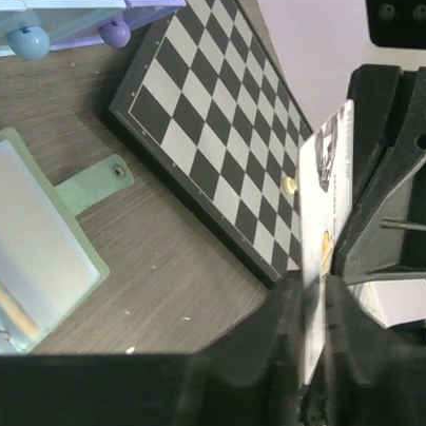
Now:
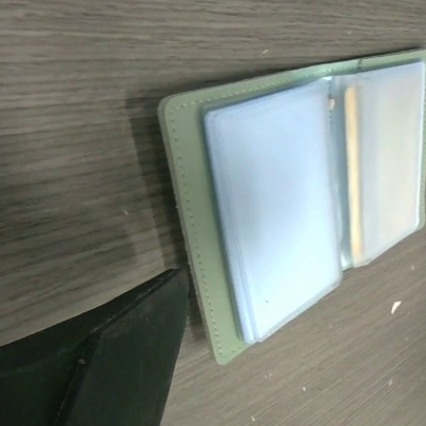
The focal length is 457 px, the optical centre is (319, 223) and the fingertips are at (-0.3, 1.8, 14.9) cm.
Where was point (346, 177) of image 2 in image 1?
out of view
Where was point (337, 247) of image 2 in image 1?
out of view
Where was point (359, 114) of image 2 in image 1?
out of view
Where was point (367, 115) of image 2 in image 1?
out of view
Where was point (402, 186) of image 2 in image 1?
[51, 251]
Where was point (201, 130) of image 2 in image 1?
out of view
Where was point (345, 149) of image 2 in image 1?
out of view
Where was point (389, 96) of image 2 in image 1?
out of view
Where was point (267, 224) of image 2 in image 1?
out of view
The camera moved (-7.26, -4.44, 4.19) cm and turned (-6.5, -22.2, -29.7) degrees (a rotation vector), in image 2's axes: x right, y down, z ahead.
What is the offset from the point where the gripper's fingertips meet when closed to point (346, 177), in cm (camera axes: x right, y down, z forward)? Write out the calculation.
Same point in image 1: out of view, so can't triangulate
Estimated depth ≈ 20.9 cm
Right of the camera = (x - centre x) × depth / focal length = (346 - 319) × 20.9 / 457 = 1.2 cm
Down from the camera = (y - centre y) × depth / focal length = (177 - 223) × 20.9 / 457 = -2.1 cm
Offset = (right, down, depth) - fingertips = (1.2, -2.1, 20.9) - (-0.3, 1.8, 14.9) = (1.5, -3.9, 6.0) cm
If I closed now, would that point be between the fingertips? no
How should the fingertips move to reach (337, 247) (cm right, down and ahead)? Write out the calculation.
Same point in image 1: out of view, so can't triangulate
Estimated depth ≈ 21.5 cm
Right of the camera = (x - centre x) × depth / focal length = (337 - 319) × 21.5 / 457 = 0.8 cm
Down from the camera = (y - centre y) × depth / focal length = (247 - 223) × 21.5 / 457 = 1.1 cm
Offset = (right, down, depth) - fingertips = (0.8, 1.1, 21.5) - (-0.3, 1.8, 14.9) = (1.1, -0.7, 6.6) cm
If I closed now, would that point be between the fingertips? no
